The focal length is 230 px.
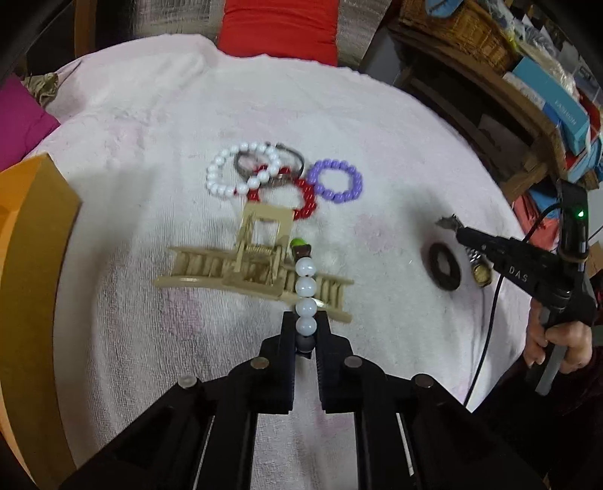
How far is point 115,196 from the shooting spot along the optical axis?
0.15m

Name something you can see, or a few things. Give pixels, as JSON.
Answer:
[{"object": "wooden shelf", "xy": [490, 81]}, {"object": "limp beaded bracelet", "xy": [304, 286]}, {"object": "wicker basket", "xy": [457, 28]}]

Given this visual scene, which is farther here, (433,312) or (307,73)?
(307,73)

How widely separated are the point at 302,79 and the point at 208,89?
0.19 meters

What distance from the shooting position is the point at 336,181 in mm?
208

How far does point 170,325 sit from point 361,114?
0.37 metres

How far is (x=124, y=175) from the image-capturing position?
15.8 centimetres

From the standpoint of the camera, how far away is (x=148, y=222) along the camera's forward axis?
0.480ft

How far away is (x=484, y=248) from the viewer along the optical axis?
172mm

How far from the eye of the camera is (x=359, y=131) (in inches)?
10.48

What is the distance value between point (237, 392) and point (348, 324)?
10.1 cm

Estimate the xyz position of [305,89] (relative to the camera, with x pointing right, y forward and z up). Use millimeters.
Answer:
(6, 311, 282)

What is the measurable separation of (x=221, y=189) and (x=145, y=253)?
0.08 meters

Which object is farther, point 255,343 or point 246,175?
point 246,175

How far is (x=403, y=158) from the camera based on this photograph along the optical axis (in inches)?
10.58

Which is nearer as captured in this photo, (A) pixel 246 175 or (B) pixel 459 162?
(A) pixel 246 175

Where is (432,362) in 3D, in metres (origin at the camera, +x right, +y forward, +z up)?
(0.104, 0.150, -0.082)

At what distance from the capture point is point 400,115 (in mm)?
371
